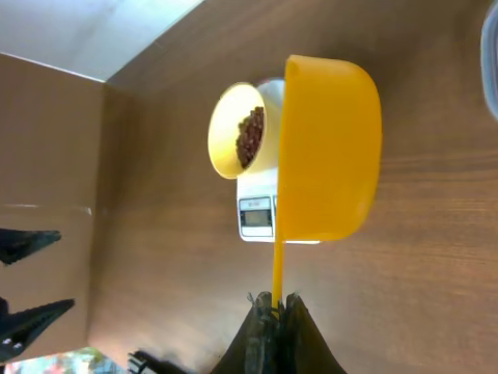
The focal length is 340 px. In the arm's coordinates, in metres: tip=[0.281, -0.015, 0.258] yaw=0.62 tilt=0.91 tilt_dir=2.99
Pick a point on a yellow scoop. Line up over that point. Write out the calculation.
Yellow scoop: pixel (331, 110)
Where the gripper would land: (495, 262)
Gap right in the image ≈ 0.006 m, ignoring height (the point only appears left of the landing spot because of the viewpoint)
Gap up in the image ≈ 0.062 m
Image right, in the arm's axes = (cos(yaw), sin(yaw)) = (cos(0.62), sin(0.62)) = (0.814, 0.581)
Image up, in the arm's axes = (-sin(yaw), cos(yaw)) = (-0.581, 0.814)
Move = gap right · image right + gap up · image up = 0.006 · (0.814, 0.581) + 0.062 · (-0.581, 0.814) = (-0.031, 0.054) m
Target = tip + move = (0.281, -0.015) + (-0.031, 0.054) = (0.250, 0.039) m
Distance to move = √((-0.031)² + 0.054²) = 0.062 m
Lined up already (within 0.02 m)? 0.062 ≥ 0.02, so no
